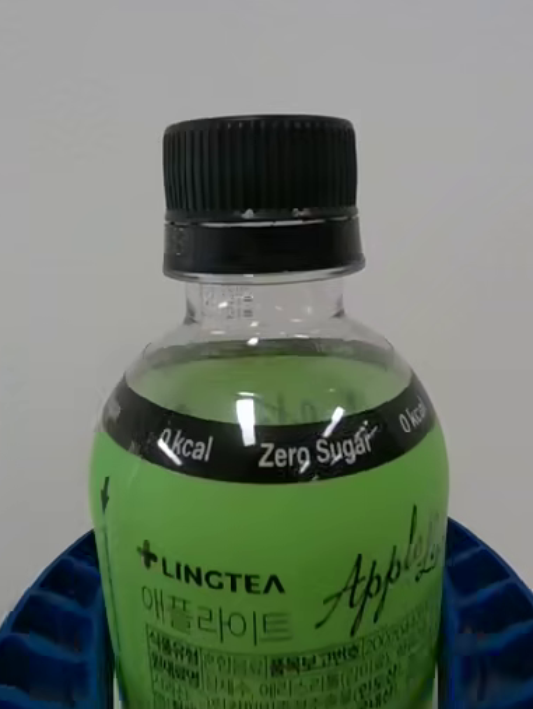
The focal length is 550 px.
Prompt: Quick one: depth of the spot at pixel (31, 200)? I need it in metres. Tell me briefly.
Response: About 0.219 m.

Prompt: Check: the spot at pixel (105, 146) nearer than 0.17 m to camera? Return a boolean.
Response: False

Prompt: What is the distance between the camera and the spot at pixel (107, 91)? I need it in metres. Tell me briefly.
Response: Somewhere near 0.213 m.

